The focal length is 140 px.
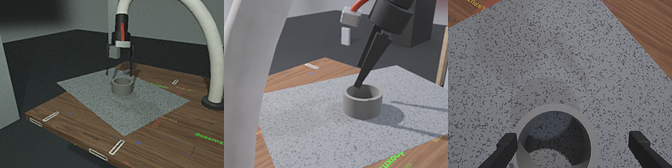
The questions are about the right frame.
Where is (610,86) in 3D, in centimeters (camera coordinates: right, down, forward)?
(7.6, 0.4, 20.4)

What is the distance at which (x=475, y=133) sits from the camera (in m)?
0.193

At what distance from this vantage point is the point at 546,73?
8.27 inches

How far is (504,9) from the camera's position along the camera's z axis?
23.5 cm

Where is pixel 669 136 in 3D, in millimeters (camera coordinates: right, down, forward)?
(155, 73, 187)

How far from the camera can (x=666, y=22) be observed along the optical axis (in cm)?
22.8

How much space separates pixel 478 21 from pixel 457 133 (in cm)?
16.8

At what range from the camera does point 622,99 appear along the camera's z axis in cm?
20.0

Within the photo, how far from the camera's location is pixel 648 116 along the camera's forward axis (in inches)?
7.62

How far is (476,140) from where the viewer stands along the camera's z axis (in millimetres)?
191

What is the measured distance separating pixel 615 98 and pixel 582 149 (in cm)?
8.5

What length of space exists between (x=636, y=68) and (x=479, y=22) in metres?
0.258

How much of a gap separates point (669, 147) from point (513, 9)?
31.3cm

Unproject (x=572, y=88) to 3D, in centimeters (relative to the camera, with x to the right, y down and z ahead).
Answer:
(1.9, 0.6, 20.4)

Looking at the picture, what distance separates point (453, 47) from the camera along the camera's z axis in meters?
0.221

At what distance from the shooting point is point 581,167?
15.3 centimetres

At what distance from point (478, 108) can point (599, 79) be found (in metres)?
0.177
